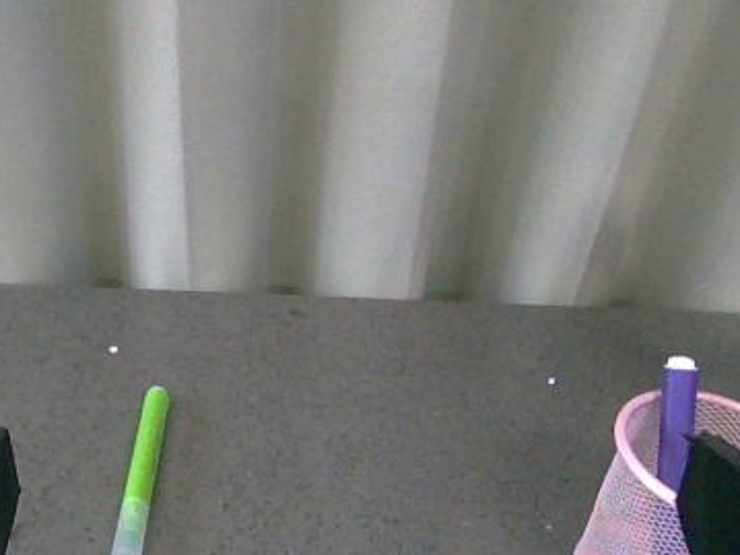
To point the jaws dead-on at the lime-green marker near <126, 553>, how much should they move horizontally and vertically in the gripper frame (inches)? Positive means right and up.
(-3.1, -10.2)
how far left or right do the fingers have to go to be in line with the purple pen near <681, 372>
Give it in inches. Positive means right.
7.7
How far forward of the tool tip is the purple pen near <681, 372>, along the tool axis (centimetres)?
24.9
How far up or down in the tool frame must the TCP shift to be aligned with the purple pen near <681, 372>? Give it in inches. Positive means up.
-6.5
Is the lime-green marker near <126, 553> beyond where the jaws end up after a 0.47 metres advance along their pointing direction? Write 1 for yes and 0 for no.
0
